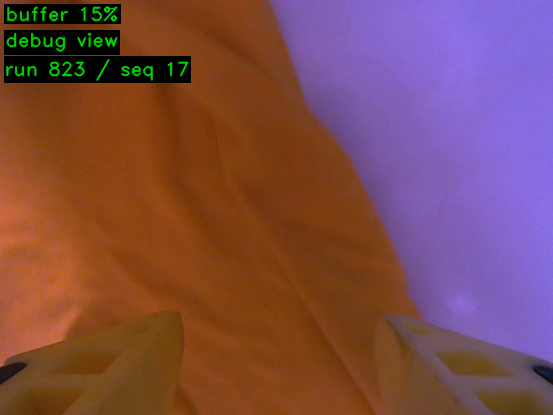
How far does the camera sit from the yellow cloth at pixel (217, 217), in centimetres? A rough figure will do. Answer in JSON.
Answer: {"estimate_cm": 14}
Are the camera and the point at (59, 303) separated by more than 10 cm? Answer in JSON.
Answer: {"estimate": true}
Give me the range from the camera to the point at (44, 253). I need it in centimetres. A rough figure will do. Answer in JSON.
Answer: {"estimate_cm": 15}
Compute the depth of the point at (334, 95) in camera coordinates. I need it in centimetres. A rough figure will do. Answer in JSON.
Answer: {"estimate_cm": 12}
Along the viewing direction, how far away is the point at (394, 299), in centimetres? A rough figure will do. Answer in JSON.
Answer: {"estimate_cm": 13}
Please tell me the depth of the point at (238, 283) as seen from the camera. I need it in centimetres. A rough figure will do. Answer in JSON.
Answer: {"estimate_cm": 14}
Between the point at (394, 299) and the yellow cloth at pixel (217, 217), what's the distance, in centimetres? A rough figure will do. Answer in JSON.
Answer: {"estimate_cm": 8}
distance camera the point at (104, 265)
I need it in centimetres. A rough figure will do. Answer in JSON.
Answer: {"estimate_cm": 15}
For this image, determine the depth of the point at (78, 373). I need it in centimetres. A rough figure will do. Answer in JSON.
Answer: {"estimate_cm": 7}
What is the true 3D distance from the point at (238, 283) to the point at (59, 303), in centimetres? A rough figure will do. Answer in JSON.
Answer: {"estimate_cm": 8}
